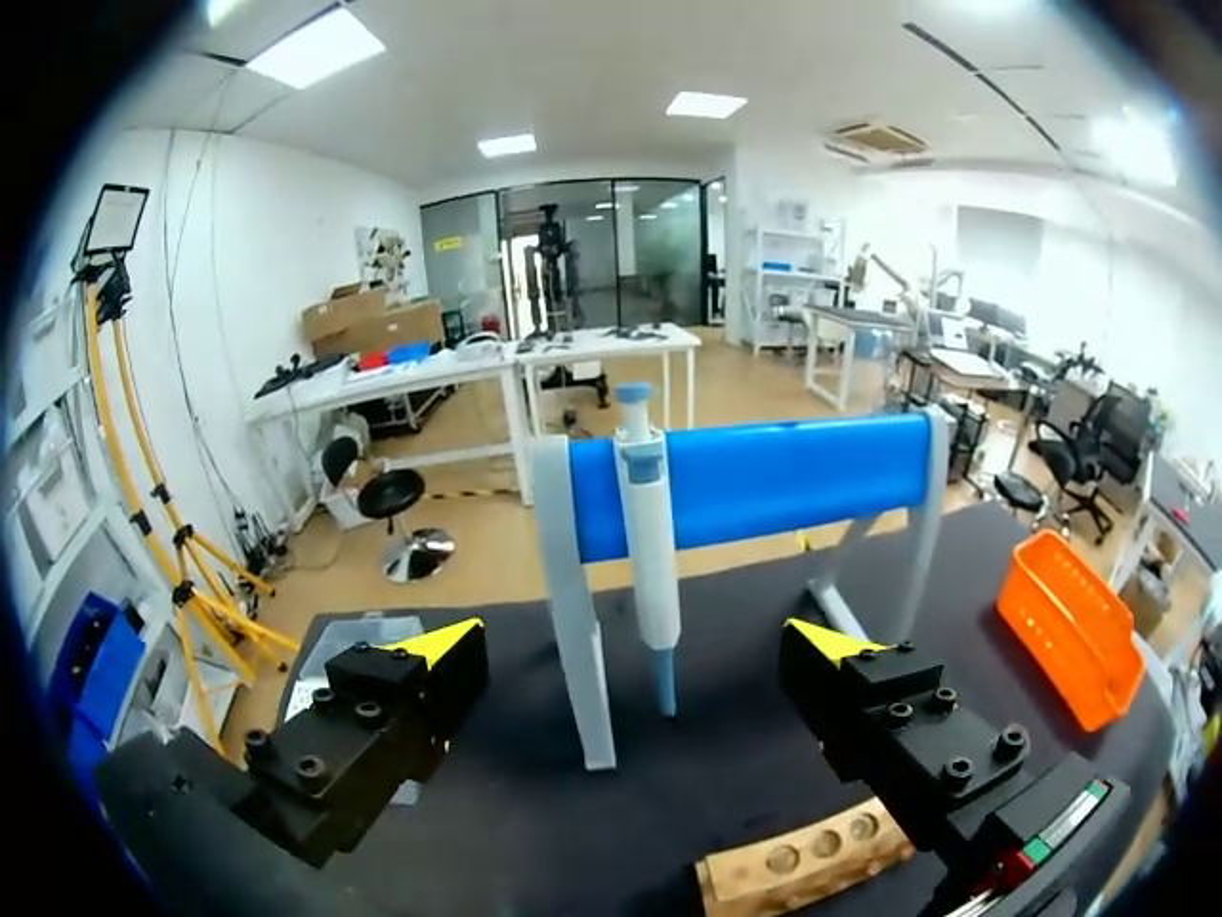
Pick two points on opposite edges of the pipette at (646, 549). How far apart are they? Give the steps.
True span ~ 2.3 cm
Opposite edges: (629, 551), (675, 547)
Span in the image = sqrt((675 - 629)**2 + (551 - 547)**2) = 46 px
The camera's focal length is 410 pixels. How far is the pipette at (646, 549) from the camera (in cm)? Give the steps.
Depth = focal length * true span / span in the image = 410 * 2.3 / 46 = 20.5 cm
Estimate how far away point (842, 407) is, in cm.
283.7
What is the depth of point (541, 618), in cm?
44.0
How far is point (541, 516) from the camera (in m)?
0.214
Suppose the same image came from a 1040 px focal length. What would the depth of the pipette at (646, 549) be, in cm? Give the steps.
Depth = focal length * true span / span in the image = 1040 * 2.3 / 46 = 52.0 cm
